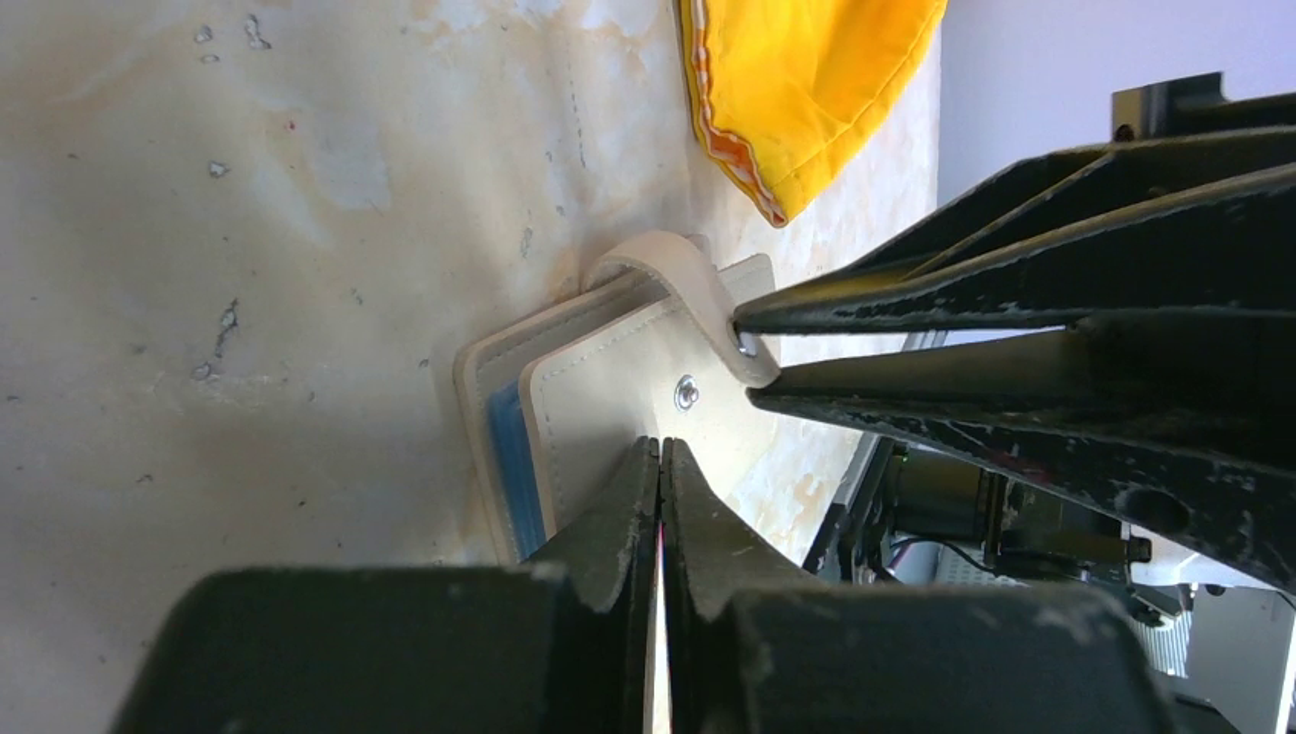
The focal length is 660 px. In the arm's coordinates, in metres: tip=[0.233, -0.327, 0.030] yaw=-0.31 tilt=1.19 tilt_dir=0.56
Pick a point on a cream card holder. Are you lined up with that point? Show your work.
Cream card holder: pixel (569, 389)
Going straight down, the gripper lands at: (658, 452)
Error right in the image: about -0.026 m
Error up in the image: about 0.017 m
Image right, in the arm's axes = (cos(yaw), sin(yaw)) = (cos(-0.31), sin(-0.31)) = (0.952, -0.305)
Image up, in the arm's axes = (-sin(yaw), cos(yaw)) = (0.305, 0.952)
Move = error right * image right + error up * image up = -0.026 * (0.952, -0.305) + 0.017 * (0.305, 0.952) = (-0.020, 0.024) m
New position = tip + move = (0.233, -0.327) + (-0.020, 0.024) = (0.213, -0.303) m
Distance to move = sqrt((-0.020)^2 + 0.024^2) = 0.031 m
Lined up (within 0.02 m)? 0.031 >= 0.02, so no
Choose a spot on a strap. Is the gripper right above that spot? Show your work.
Strap: pixel (654, 253)
Going straight down, the gripper lands at: (658, 452)
Error right in the image: about 0.001 m
Error up in the image: about 0.045 m
Image right, in the arm's axes = (cos(yaw), sin(yaw)) = (cos(-0.31), sin(-0.31)) = (0.952, -0.305)
Image up, in the arm's axes = (-sin(yaw), cos(yaw)) = (0.305, 0.952)
Move = error right * image right + error up * image up = 0.001 * (0.952, -0.305) + 0.045 * (0.305, 0.952) = (0.015, 0.043) m
New position = tip + move = (0.233, -0.327) + (0.015, 0.043) = (0.248, -0.284) m
Distance to move = sqrt(0.015^2 + 0.043^2) = 0.046 m
Lined up (within 0.02 m)? 0.046 >= 0.02, so no
